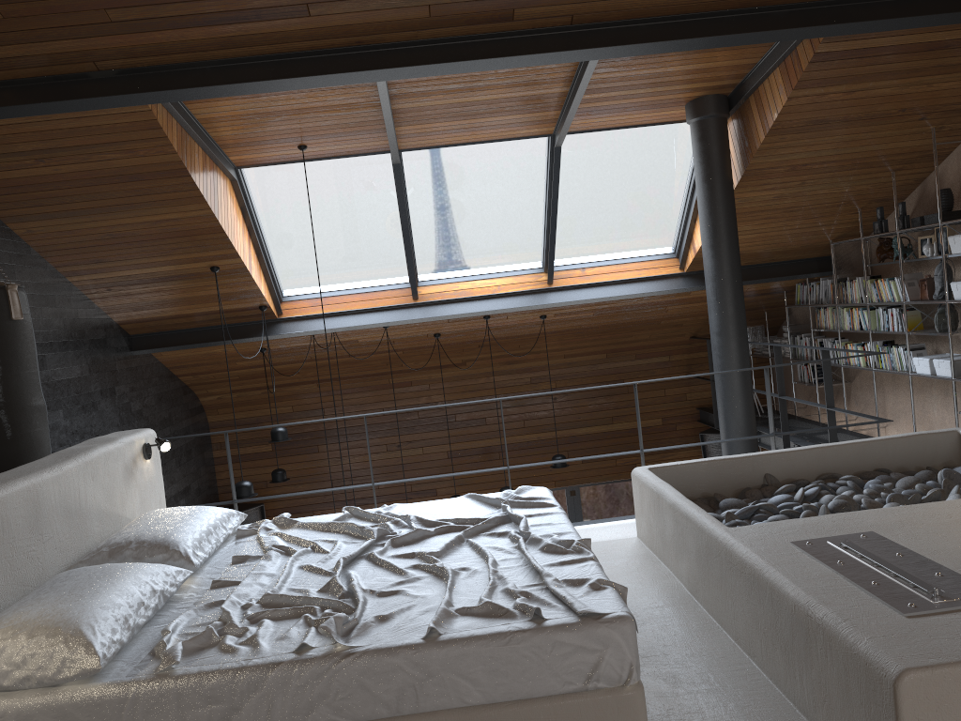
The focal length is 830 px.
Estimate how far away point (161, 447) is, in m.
4.08
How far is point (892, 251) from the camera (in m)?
6.98
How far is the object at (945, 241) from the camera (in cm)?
627.9
